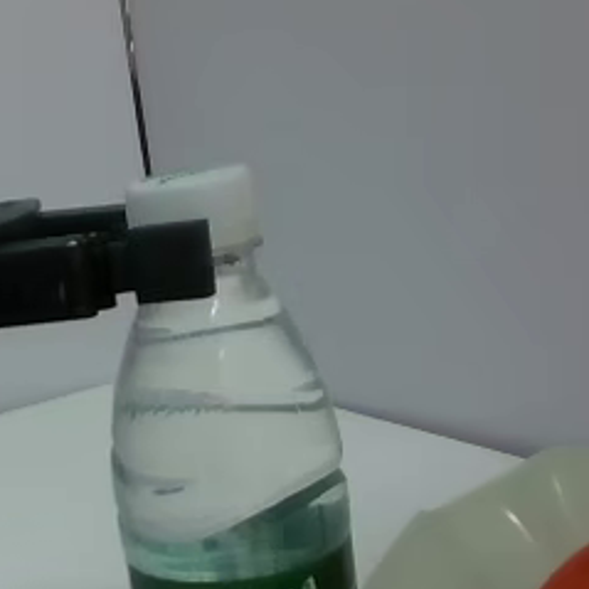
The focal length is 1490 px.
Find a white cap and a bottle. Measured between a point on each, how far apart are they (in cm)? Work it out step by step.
White cap: pixel (218, 193), depth ≈ 34.6 cm
Bottle: pixel (232, 506), depth ≈ 35.7 cm
Gap in the image plane ≈ 7.3 cm
Depth gap = 35.7 - 34.6 = 1.1 cm
Total distance = √(gap in the image plane² + depth gap²) = √(7.3² + 1.1²) = 7.4 cm
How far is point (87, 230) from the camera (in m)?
0.367
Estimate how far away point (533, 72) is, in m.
0.607
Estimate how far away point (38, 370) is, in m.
0.906
